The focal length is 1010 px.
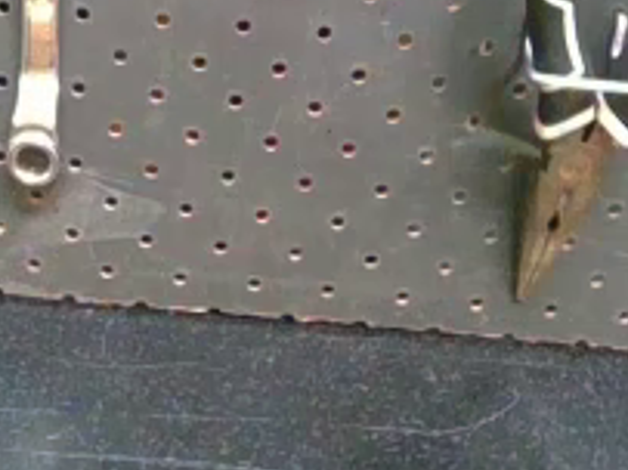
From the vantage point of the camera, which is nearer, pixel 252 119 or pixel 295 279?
pixel 252 119

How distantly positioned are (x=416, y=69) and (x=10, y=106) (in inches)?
5.27

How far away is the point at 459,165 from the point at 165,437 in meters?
0.132

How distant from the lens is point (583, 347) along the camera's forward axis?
38.1 cm

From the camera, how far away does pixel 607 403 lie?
359mm

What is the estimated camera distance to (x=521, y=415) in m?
0.347

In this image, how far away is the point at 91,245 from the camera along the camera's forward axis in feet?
1.139

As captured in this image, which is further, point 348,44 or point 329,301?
point 329,301

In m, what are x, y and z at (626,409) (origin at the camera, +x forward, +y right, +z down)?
(0.357, 0.100, 0.057)

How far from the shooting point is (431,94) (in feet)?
1.102

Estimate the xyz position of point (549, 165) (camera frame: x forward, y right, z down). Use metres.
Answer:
(0.336, 0.073, -0.023)

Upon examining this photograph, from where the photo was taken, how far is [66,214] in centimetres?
34.2

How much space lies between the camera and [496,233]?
359 mm

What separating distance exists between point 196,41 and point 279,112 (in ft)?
0.120

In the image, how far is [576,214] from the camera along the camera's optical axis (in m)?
0.355

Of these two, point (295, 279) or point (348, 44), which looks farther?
point (295, 279)

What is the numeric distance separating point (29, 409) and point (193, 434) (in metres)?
0.052

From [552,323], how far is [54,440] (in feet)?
0.592

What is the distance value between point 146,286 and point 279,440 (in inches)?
2.99

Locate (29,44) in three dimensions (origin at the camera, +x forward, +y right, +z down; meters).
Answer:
(0.312, -0.092, -0.061)

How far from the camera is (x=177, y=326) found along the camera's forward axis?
355mm
